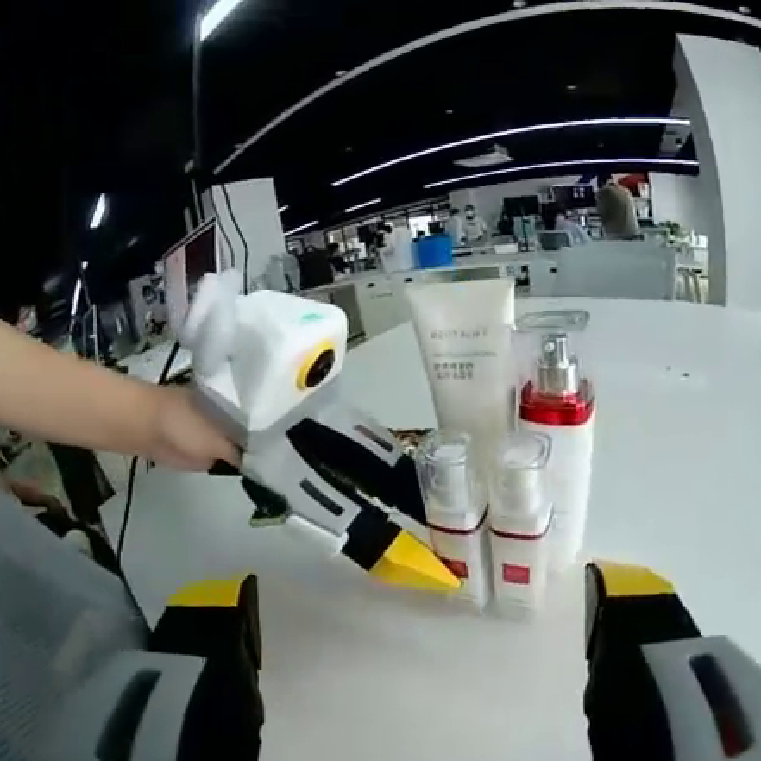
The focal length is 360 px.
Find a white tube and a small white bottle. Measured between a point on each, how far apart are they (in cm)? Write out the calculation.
White tube: pixel (461, 318), depth ≈ 18.3 cm
Small white bottle: pixel (452, 490), depth ≈ 16.3 cm
Offset in the image plane ≈ 8.5 cm
Depth offset = 18.3 − 16.3 = 2.0 cm
Total distance = √(offset in the image plane² + depth offset²) = √(8.5² + 2.0²) = 8.7 cm
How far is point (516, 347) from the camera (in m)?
0.18
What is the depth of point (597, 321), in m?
0.72
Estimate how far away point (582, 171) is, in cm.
412.9
